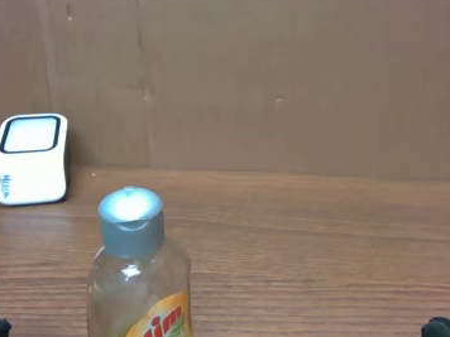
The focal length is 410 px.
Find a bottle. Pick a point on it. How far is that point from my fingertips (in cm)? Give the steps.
Where the fingertips would meet: at (222, 336), depth ≈ 9.5 cm
Bottle: at (139, 307), depth ≈ 20.6 cm
Ahead = object depth − fingertip depth = 20.6 − 9.5 = 11.1 cm
Right of the fingertips ≈ -4.2 cm
Down from the fingertips ≈ 2.6 cm
Straight-line distance = √(ahead² + right² + down²) = √(11.1² + (-4.2)² + 2.6²) = 12.1 cm
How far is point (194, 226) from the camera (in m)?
0.488
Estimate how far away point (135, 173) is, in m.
0.626
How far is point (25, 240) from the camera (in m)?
0.457
